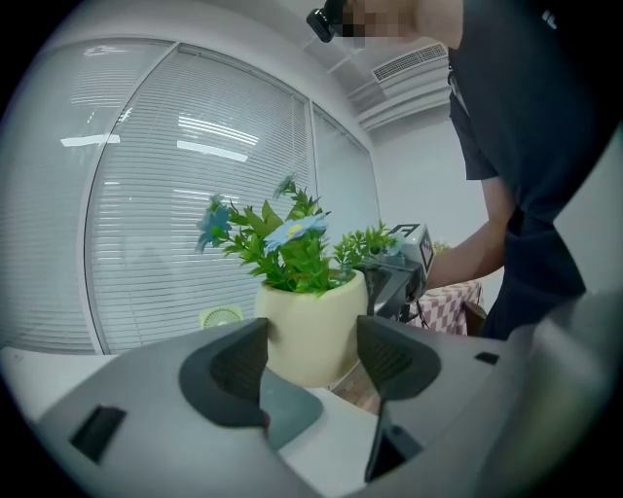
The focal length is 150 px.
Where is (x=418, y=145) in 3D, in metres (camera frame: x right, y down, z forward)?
(1.021, -1.010, 1.033)

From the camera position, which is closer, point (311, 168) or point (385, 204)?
point (311, 168)

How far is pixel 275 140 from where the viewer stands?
574mm

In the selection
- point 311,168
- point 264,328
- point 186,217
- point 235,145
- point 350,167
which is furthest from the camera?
point 350,167

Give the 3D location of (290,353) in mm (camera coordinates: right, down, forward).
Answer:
(-12, 62, 77)

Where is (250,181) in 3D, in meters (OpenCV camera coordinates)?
(-0.232, -0.266, 0.506)

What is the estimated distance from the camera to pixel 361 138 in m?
1.159

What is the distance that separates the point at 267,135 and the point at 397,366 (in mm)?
790

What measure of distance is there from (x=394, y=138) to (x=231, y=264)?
1789mm

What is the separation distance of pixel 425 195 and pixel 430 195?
43 millimetres

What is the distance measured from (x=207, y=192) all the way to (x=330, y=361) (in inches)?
21.79

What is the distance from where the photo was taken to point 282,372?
8.3 cm

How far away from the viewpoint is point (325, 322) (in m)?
0.074

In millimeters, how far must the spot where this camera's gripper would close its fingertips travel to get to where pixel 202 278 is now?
465

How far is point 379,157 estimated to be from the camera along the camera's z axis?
1265 millimetres

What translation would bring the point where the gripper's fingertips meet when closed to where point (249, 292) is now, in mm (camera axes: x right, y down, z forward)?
(-232, 99, 390)

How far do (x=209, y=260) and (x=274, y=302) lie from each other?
1.511ft

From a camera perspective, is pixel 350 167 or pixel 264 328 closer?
pixel 264 328

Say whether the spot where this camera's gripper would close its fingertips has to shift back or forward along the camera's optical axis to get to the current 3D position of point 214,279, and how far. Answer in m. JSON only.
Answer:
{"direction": "forward", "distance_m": 0.319}

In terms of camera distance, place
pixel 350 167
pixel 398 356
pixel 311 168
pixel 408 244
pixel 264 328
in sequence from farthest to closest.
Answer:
pixel 350 167 > pixel 311 168 > pixel 408 244 > pixel 264 328 > pixel 398 356

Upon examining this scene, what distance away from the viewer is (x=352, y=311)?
0.082m

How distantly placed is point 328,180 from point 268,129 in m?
0.414

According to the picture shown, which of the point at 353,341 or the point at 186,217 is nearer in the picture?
the point at 353,341

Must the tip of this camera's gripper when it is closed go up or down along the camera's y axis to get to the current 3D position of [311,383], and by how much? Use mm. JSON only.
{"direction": "down", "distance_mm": 37}

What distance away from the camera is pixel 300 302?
0.074 metres

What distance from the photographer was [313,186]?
2.370ft

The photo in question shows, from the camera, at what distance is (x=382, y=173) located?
125.3 cm
